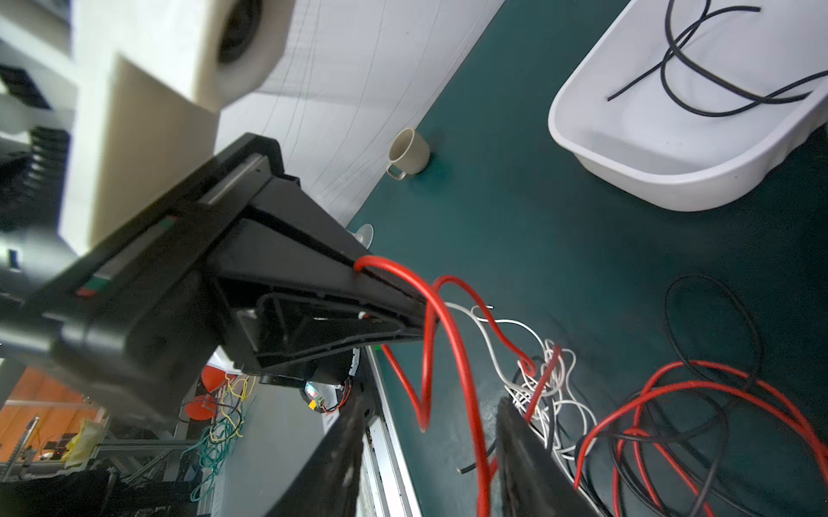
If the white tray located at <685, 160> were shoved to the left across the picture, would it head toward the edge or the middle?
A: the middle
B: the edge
A
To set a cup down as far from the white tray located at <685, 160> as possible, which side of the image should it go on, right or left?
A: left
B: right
A
